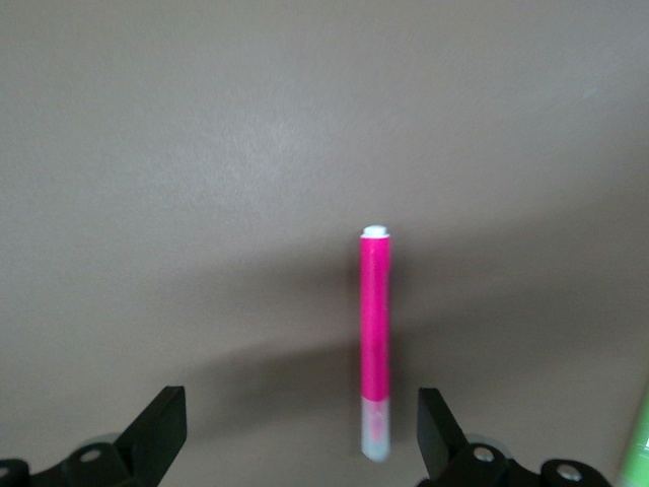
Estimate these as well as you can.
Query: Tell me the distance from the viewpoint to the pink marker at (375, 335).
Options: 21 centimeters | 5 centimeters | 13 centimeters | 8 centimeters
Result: 21 centimeters
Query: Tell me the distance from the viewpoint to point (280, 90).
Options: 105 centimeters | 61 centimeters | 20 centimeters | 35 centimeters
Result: 20 centimeters
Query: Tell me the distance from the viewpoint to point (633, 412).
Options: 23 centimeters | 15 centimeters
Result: 23 centimeters
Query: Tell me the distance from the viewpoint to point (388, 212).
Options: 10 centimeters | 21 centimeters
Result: 21 centimeters
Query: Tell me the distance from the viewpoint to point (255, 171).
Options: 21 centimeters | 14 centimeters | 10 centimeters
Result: 21 centimeters
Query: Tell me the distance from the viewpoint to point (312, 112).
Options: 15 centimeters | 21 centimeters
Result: 21 centimeters
